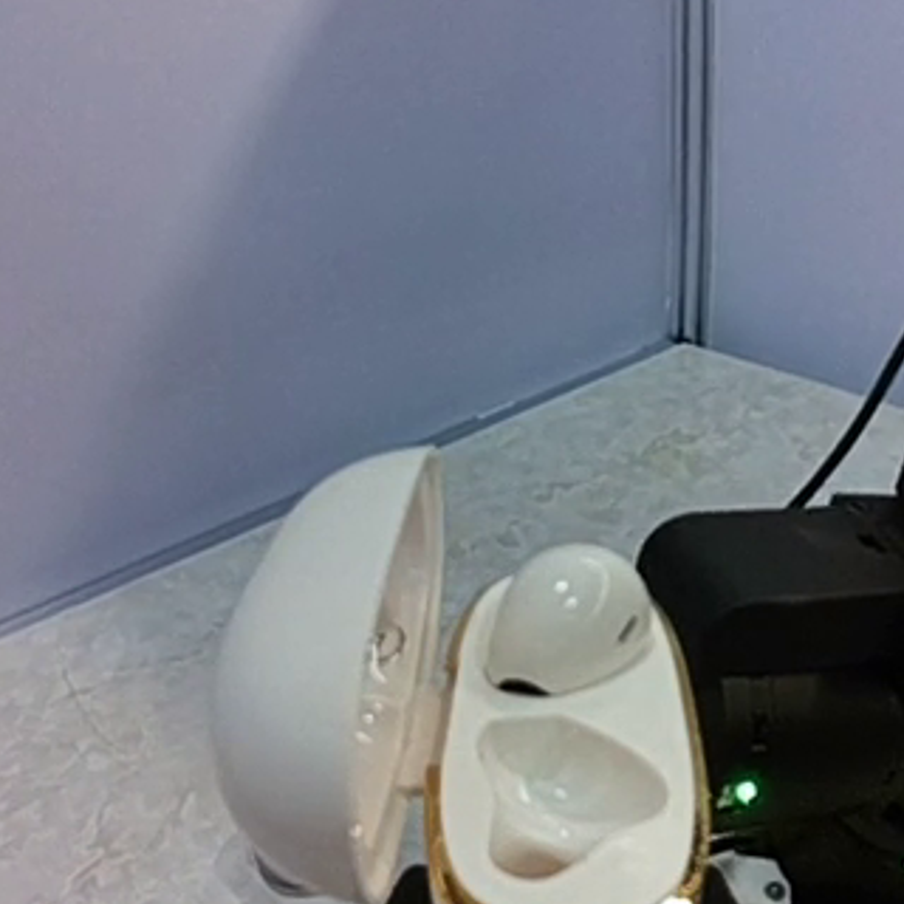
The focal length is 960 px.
Q: Not the length, the width: how wide is the earbud at <574, 622> (millimetres)? Digits only.
A: 15
Q: Estimate depth: the charging case at <569, 800>. (Unit: millimetres) Digits only.
A: 74
